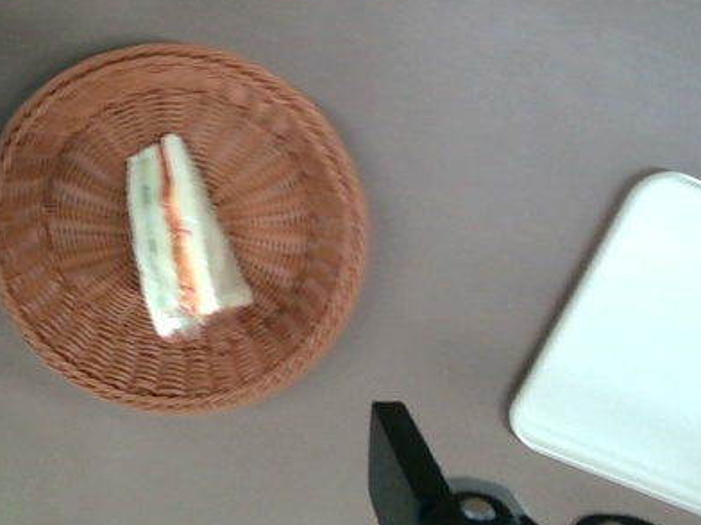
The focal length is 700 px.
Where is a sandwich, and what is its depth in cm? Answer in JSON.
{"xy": [185, 240], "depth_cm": 48.0}
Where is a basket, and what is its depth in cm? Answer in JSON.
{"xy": [63, 334], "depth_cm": 56.9}
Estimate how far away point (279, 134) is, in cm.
53.5
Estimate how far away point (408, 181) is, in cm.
56.5
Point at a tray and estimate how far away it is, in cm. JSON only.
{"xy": [698, 370], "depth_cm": 58.8}
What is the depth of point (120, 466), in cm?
63.8
